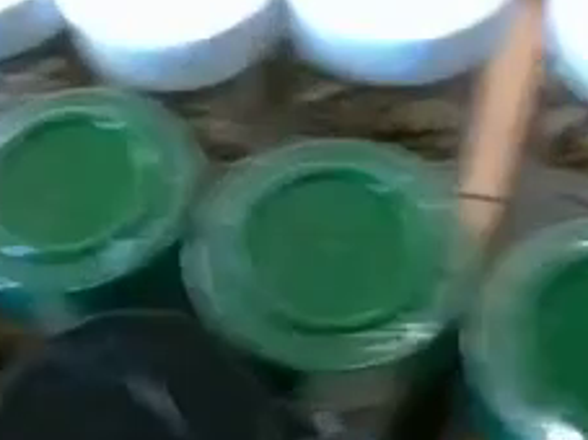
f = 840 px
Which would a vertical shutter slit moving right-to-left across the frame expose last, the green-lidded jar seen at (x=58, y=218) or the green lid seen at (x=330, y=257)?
the green-lidded jar
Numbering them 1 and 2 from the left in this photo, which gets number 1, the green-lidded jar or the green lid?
the green-lidded jar
